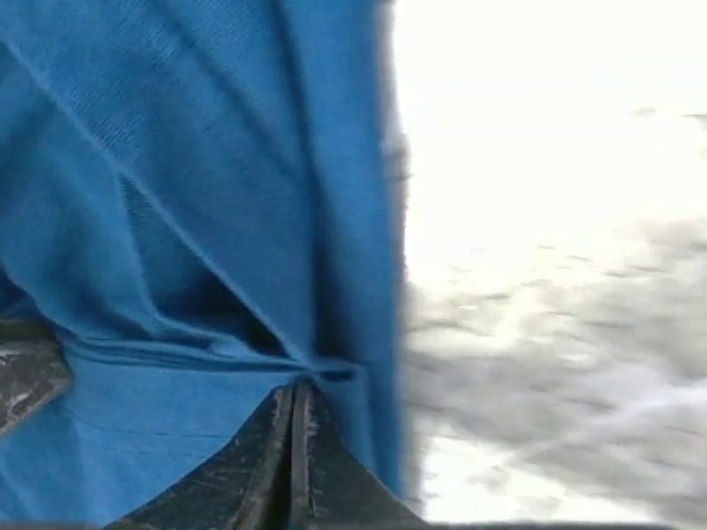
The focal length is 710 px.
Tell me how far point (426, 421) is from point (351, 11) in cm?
8.4

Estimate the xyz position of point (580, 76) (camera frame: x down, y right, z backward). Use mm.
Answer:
(-30, 36, -117)

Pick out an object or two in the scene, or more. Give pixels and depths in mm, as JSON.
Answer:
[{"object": "cloth", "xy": [92, 108], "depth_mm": 133}]

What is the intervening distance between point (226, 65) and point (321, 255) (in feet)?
0.132

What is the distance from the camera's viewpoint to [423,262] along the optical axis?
0.141 m

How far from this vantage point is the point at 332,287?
0.145 meters

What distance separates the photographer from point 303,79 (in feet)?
0.431

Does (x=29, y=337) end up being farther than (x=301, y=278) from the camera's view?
Yes

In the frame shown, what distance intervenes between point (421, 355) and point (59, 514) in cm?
14.2

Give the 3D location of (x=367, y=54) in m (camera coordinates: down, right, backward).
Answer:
(-0.037, 0.002, -0.128)

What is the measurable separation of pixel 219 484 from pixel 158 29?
8.3 centimetres

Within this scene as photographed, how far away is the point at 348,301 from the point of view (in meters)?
0.145

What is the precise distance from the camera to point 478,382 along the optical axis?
0.144 meters

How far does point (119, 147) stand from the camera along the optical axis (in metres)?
0.134

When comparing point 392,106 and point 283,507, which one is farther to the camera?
point 392,106

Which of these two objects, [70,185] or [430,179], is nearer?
[430,179]

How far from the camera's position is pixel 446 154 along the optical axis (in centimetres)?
13.1

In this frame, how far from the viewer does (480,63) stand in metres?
0.124
